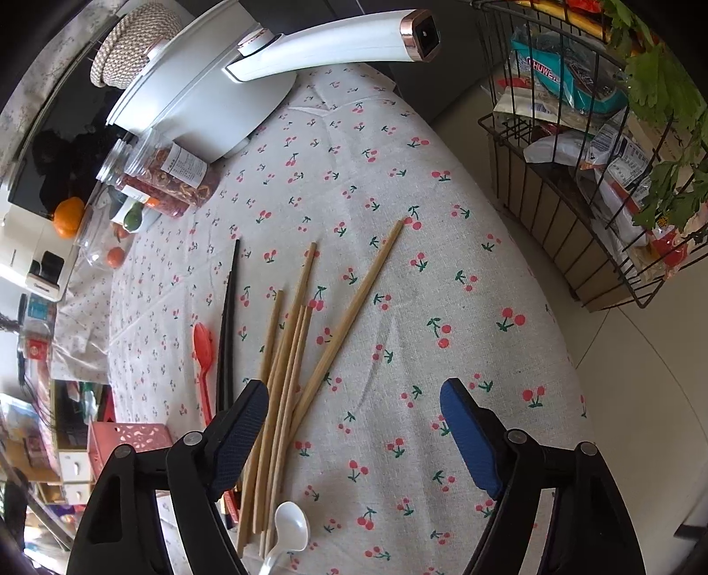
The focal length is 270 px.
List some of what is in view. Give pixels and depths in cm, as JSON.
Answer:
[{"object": "white spoon", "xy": [288, 531], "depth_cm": 15.7}, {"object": "red spoon", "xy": [202, 349], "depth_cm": 22.3}]

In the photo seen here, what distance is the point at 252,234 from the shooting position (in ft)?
0.760

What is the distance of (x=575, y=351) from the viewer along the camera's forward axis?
34.8 centimetres

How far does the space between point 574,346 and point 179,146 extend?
2.100 feet

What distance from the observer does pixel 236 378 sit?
20.6cm

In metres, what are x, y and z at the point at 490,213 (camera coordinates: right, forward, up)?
(0.088, 0.154, 0.064)

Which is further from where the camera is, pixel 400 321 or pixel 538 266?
pixel 538 266

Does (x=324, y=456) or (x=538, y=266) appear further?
(x=538, y=266)

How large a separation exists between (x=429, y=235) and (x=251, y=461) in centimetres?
20.6

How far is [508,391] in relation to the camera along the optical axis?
124 millimetres

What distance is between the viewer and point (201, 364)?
221 millimetres

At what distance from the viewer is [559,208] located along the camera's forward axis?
0.780 feet

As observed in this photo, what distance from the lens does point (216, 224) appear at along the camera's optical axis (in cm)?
26.1

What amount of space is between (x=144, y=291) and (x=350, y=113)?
36.2cm

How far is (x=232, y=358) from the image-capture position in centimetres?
21.2

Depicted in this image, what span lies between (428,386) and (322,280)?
10.2cm

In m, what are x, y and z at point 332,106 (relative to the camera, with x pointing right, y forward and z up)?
(-0.026, 0.233, 0.222)
